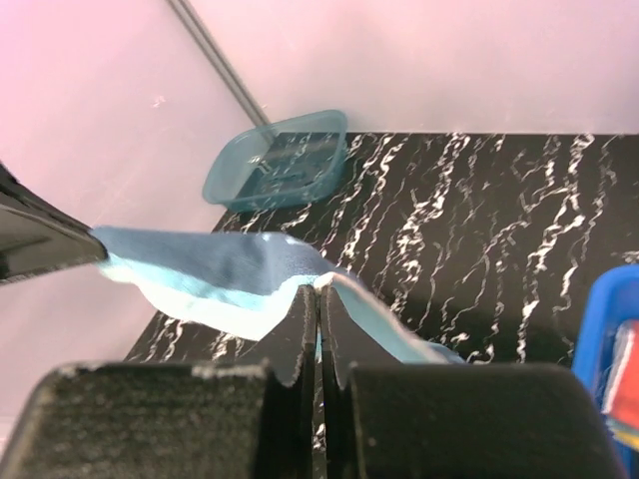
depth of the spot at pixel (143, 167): 34in.
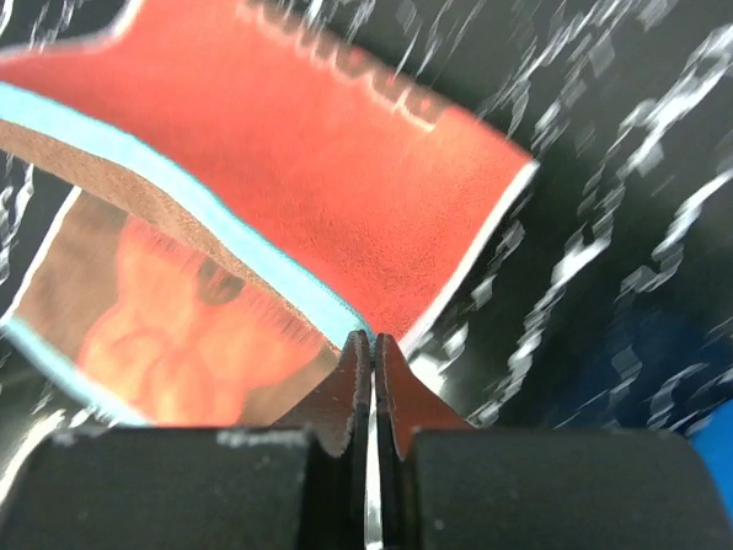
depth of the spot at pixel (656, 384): 10in.
